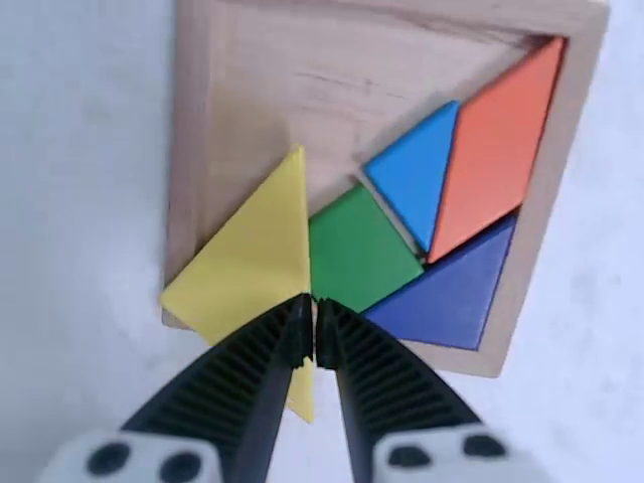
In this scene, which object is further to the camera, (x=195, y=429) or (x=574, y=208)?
(x=574, y=208)

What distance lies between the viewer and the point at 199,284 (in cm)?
15.0

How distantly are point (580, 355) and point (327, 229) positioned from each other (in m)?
0.103

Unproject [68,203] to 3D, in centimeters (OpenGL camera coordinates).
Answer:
(-8.5, 1.2, -14.7)

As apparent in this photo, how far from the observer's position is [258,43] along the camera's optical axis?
13.4cm

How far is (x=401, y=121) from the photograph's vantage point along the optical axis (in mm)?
140

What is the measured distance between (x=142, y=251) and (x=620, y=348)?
0.171m

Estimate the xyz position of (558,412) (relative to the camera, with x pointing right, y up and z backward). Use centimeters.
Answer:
(8.5, -6.4, -17.1)

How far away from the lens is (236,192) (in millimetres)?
147

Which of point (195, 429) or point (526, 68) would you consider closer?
point (195, 429)

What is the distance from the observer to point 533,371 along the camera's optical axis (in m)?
0.166

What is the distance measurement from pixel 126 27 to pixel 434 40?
9.0 centimetres

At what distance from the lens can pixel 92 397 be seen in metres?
0.170

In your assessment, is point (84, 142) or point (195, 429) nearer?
point (195, 429)

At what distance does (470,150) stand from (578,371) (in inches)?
3.70

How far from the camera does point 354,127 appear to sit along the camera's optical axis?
14.1cm

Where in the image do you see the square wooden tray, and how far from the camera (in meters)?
(191,121), 0.137 meters

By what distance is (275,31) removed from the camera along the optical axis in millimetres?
133
